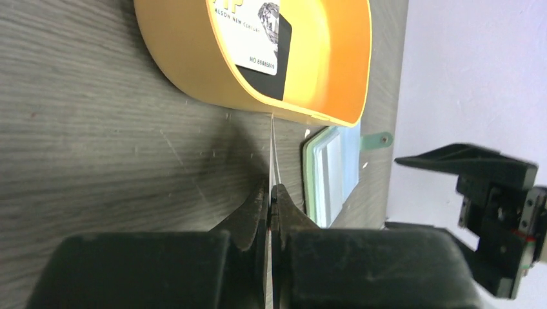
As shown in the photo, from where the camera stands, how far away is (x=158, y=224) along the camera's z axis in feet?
0.403

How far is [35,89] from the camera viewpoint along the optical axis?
0.082 metres

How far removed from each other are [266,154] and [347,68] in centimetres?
10.7

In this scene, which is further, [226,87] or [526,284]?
[526,284]

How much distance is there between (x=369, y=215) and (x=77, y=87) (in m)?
0.507

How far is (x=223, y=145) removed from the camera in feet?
0.507

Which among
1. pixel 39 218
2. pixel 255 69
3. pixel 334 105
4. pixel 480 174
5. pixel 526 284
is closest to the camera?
pixel 39 218

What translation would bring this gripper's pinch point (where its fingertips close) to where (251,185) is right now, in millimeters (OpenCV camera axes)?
(-12, 1, 33)

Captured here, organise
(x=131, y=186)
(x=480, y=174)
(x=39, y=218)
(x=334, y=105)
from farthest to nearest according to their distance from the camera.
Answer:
1. (x=480, y=174)
2. (x=334, y=105)
3. (x=131, y=186)
4. (x=39, y=218)

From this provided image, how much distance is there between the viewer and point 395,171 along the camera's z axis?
27.33 inches

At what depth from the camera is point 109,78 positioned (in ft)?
0.326

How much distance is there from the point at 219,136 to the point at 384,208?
0.618 m

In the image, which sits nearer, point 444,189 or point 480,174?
point 480,174

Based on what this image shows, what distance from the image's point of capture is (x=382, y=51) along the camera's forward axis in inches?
18.61

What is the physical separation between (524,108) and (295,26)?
624 millimetres

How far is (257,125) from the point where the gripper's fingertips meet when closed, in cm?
4.9

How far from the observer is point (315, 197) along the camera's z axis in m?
0.254

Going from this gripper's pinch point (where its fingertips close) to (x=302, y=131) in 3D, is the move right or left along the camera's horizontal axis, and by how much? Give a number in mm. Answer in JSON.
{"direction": "right", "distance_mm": 28}

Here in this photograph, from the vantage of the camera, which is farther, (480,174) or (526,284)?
(526,284)

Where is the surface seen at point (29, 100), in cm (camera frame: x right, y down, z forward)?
(-7.1, -1.6, 8.1)

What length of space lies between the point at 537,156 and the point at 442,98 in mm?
214

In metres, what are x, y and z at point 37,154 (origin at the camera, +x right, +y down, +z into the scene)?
(-0.072, 0.000, 0.084)

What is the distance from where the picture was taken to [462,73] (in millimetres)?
618

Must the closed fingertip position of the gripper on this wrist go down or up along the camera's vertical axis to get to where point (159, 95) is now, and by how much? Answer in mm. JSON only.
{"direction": "up", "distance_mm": 44}

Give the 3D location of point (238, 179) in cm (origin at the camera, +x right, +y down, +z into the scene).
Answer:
(-2.1, 1.4, 17.0)

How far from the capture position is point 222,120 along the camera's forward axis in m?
0.152

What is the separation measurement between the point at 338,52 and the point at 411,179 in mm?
548
